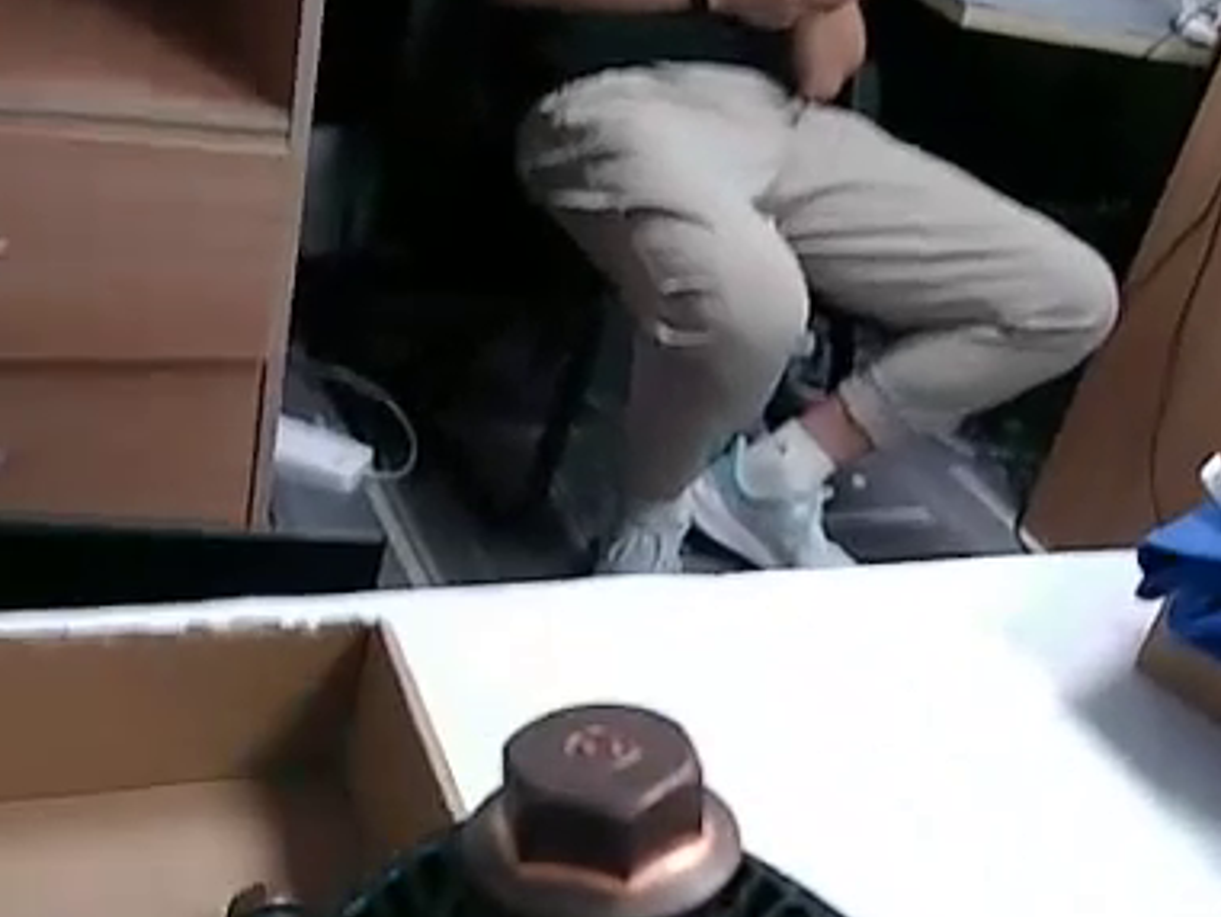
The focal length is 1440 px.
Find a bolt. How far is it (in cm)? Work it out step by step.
Location: (604, 780)
Opposite edges: (504, 793), (703, 793)
Size in pixels = 703 − 504 = 199 px
Real size ≈ 1.6 cm
Distance = focal length × real size ÷ size in pixels = 1440 × 1.6 ÷ 199 = 11.6 cm
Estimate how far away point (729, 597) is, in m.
0.503
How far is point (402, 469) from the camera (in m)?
1.887
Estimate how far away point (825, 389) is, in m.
1.933
